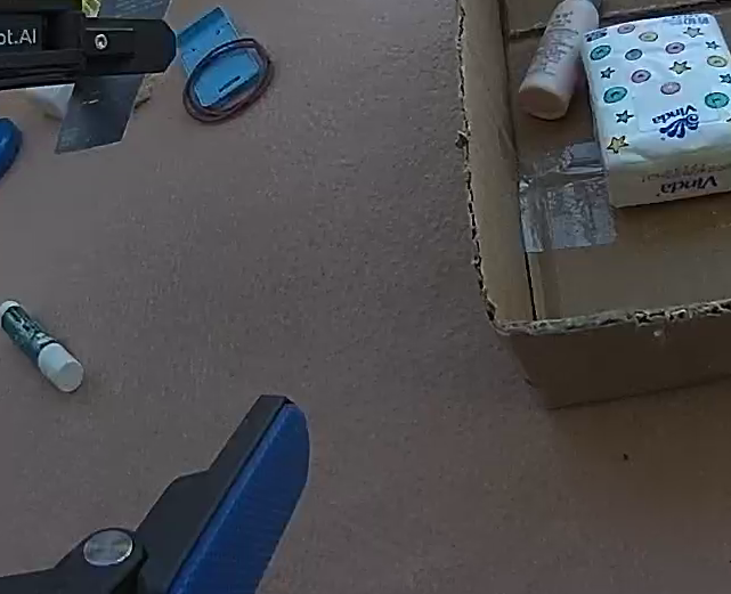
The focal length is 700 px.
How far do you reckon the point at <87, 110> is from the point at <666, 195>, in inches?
8 in
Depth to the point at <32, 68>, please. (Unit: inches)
6 in
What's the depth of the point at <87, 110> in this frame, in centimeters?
25 cm
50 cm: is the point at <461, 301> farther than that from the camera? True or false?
False
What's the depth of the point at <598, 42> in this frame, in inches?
9 in
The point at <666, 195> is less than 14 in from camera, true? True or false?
True
